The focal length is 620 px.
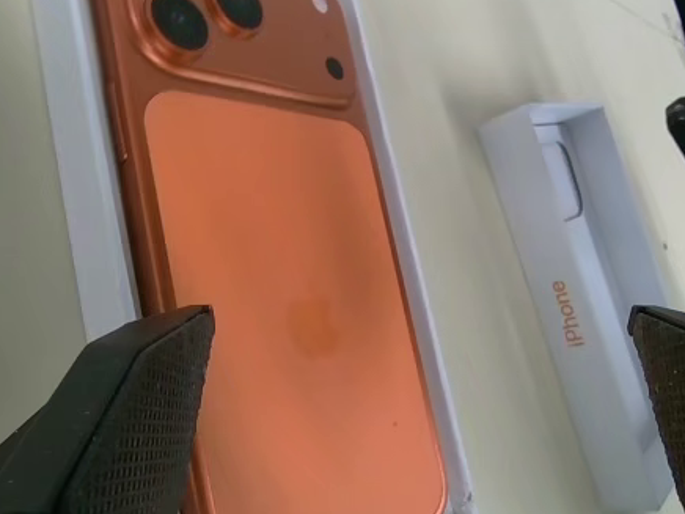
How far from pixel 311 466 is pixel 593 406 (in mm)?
186

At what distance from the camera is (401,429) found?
15.8 cm

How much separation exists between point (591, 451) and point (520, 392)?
0.180 ft

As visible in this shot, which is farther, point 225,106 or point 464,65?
point 464,65

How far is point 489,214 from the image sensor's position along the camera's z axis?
0.905 ft

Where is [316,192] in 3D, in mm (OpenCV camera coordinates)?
(-6, -16, 159)

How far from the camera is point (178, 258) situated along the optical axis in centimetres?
12.3

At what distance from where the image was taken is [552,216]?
270mm

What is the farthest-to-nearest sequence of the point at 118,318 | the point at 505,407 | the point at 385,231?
the point at 505,407
the point at 385,231
the point at 118,318

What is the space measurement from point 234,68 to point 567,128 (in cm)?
24.1

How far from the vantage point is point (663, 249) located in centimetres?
42.9

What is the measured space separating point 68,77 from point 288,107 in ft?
0.172

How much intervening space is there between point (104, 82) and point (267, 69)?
0.143ft

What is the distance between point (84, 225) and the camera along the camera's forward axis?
126 mm

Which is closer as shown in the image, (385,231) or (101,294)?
(101,294)

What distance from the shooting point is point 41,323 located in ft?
0.421

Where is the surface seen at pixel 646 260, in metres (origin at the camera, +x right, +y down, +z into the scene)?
(0.165, 0.002, 0.330)

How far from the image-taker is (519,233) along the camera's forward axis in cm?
28.2

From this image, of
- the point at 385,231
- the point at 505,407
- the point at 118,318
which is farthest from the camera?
the point at 505,407

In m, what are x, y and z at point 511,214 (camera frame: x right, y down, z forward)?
(0.077, -0.019, 0.282)

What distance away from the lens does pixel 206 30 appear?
143 millimetres

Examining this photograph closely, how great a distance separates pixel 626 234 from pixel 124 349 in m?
0.315

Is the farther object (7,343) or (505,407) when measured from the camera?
(505,407)
